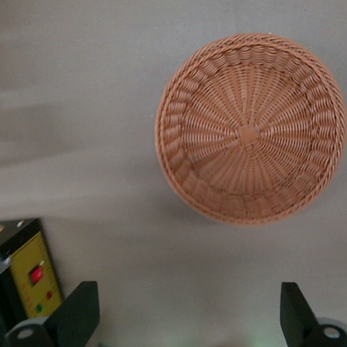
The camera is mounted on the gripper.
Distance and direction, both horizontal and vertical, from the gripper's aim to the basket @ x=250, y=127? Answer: 0.07 meters right and 0.09 meters up.
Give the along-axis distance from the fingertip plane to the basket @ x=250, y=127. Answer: About 0.37 meters.
